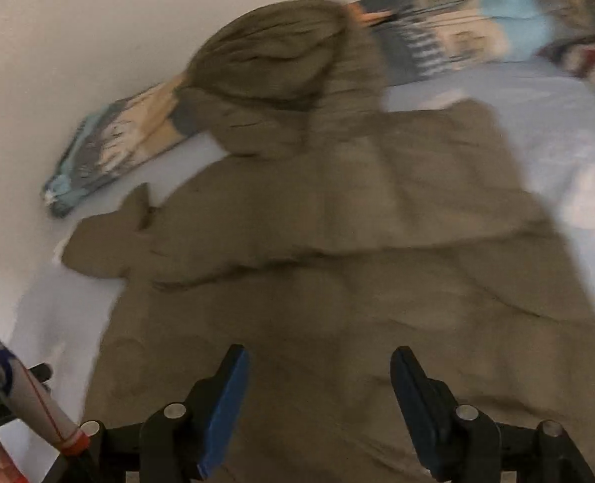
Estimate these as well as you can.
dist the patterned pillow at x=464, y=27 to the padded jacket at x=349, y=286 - 20.4 inches
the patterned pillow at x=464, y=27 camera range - 15.4 inches
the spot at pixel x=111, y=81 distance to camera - 36.8 inches
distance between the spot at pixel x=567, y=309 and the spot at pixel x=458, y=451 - 7.1 inches
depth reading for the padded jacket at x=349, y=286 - 9.3 inches
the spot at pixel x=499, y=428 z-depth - 2.4 inches
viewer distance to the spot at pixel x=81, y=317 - 16.5 inches
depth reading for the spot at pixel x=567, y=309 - 6.0 inches
